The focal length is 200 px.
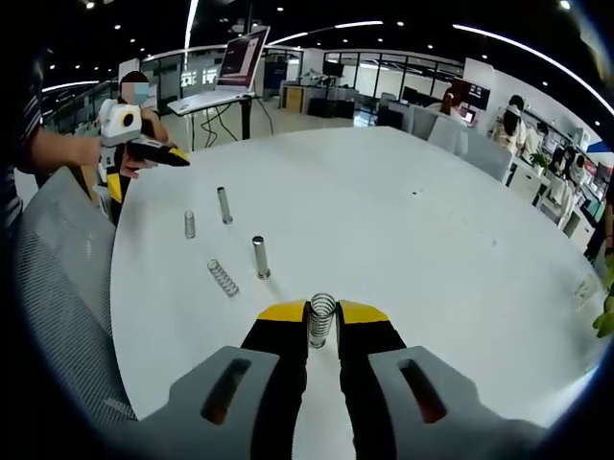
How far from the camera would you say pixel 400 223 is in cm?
35.3

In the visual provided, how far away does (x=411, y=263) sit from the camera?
10.73 inches

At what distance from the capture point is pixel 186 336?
0.150m

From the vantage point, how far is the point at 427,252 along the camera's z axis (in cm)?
29.4

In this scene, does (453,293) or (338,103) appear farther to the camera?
(338,103)

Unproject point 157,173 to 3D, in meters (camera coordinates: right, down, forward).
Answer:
(-0.430, -0.126, 0.424)

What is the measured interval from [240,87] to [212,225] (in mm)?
565

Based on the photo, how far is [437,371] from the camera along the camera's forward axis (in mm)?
44

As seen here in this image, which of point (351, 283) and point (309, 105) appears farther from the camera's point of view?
point (309, 105)

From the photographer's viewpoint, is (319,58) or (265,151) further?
(319,58)

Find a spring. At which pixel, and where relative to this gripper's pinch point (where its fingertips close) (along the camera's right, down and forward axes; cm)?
(323, 321), offset (0.1, 0.0, -1.2)

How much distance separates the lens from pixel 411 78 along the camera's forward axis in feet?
12.714

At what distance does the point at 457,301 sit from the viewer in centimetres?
21.5

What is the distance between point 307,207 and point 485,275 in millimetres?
354

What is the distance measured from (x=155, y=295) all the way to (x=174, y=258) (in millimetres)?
64

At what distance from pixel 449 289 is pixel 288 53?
248.18 inches

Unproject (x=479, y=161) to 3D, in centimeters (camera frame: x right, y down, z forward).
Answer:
(96.1, -34.4, 86.9)

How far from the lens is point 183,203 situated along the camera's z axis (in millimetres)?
331
